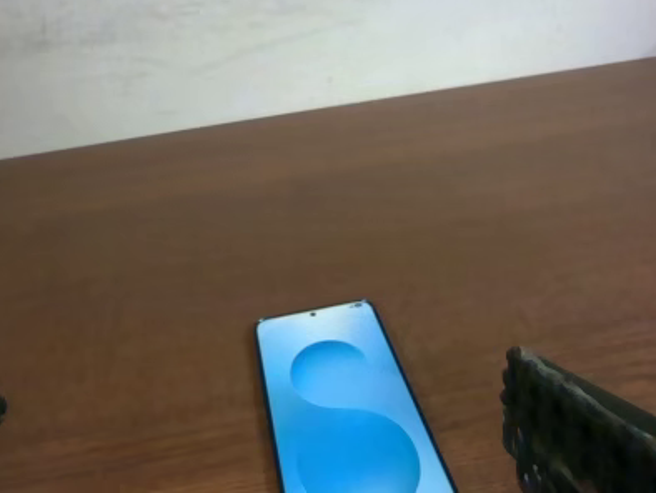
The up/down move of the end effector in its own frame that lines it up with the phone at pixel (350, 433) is 14.6 centimetres down.
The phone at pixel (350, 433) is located 19.0 centimetres from the end effector's fingertips.
